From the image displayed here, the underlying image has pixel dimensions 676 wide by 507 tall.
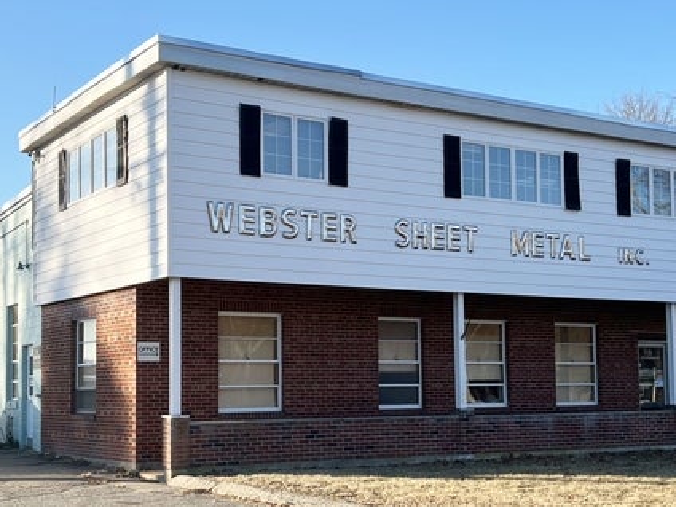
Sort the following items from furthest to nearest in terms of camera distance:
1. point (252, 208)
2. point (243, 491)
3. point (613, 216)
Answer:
1. point (613, 216)
2. point (252, 208)
3. point (243, 491)

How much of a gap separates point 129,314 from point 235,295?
5.83 feet

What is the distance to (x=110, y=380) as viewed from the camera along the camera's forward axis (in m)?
20.3

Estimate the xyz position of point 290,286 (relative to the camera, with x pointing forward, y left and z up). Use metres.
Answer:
(20.84, 0.80, -0.56)

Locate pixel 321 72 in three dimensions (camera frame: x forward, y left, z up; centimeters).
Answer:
(1982, 27, 297)

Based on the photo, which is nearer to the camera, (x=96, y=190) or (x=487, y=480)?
(x=487, y=480)

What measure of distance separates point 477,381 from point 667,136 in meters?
6.33

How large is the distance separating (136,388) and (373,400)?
4566 mm

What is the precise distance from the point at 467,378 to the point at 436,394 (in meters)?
1.03

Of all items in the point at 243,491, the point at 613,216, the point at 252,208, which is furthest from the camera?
the point at 613,216

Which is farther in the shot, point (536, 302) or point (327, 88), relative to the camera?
point (536, 302)

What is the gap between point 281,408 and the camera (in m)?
20.6

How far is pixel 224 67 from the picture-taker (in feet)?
61.6

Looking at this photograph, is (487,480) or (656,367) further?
(656,367)

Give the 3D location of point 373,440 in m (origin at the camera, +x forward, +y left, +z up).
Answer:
(20.31, -0.60, -3.11)

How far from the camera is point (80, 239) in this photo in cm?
2164

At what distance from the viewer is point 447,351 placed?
74.8ft

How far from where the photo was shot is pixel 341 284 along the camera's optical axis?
65.9 feet

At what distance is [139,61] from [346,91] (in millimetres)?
3457

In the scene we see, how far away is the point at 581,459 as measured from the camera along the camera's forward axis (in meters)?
20.9

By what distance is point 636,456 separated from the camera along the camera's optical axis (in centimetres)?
2175

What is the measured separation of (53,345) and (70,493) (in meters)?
7.18

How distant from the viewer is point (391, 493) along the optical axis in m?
15.1
